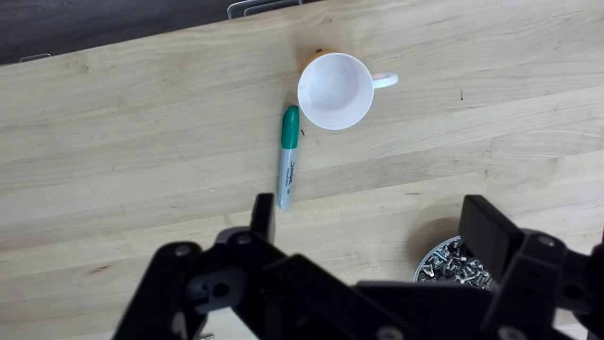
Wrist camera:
The spot at <18, 42> — depth? I need it in centimetres. Tell me briefly. Answer: Approximately 125.1 centimeters.
Looking at this photo, what's the depth of the marker at <288, 163>? I need it in centimetres. Tell me briefly. Answer: 42.5 centimeters from the camera.
Distance of the mug at <334, 91> from the lens? I need it in centimetres. Tell me briefly. Answer: The depth is 40.5 centimeters.
Estimate, in the real 3D scene, the distance from the marker at <288, 163> to the mug at <334, 91>. I need it in centimetres. Tell me briefly. Answer: I'd say 10.2 centimeters.
Measure how far the spot at <472, 264> and the spot at <403, 265> are from each other. I need it in centimetres. Tell me briefly. Answer: 9.3 centimeters
From the spot at <509, 293>, how far is the spot at <41, 76>? I need it in centimetres. Tell me briefly. Answer: Roughly 49.5 centimeters in a straight line.
Which sits further from the lens, the spot at <159, 42> or the spot at <472, 264>? Tell me briefly. Answer: Looks like the spot at <472, 264>.
